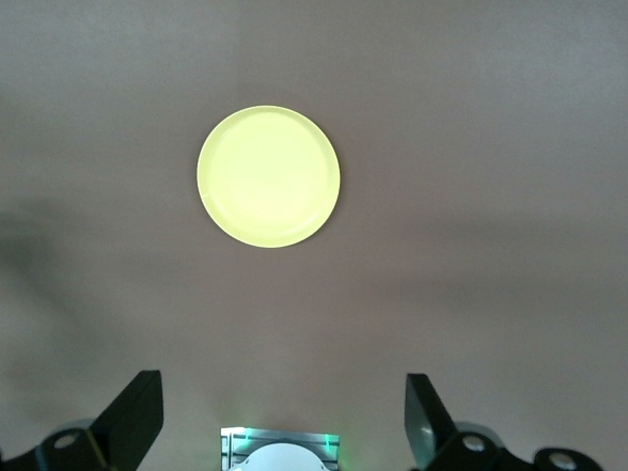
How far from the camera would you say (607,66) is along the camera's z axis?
1.647 feet

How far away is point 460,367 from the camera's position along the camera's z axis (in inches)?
24.93

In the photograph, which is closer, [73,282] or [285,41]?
[285,41]

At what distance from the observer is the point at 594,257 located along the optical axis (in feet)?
1.889

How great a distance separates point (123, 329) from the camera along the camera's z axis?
24.62 inches

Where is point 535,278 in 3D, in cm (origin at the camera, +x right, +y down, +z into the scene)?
(31.7, 6.1, 58.7)

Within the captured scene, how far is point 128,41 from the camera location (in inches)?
19.85

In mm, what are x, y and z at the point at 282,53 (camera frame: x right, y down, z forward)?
(-39, -223, 505)

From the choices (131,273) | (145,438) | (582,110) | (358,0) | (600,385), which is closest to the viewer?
(145,438)

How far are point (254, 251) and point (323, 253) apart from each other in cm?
9.6

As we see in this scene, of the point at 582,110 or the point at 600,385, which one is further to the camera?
the point at 600,385

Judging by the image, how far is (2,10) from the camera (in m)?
0.497

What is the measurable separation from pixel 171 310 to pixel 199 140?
0.836 feet

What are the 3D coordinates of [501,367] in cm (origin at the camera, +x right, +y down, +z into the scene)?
(28.9, 20.4, 63.2)

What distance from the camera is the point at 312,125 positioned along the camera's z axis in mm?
518

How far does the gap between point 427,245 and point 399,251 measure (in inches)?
1.55

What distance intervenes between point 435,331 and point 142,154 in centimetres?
48.4

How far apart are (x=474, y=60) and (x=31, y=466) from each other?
0.554 meters

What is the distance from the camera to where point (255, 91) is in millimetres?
519

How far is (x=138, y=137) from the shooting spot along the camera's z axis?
53.9 centimetres

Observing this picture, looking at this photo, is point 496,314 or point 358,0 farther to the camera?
point 496,314

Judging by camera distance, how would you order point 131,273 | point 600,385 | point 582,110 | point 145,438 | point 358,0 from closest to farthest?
point 145,438
point 358,0
point 582,110
point 131,273
point 600,385

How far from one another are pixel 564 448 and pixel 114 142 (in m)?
0.834
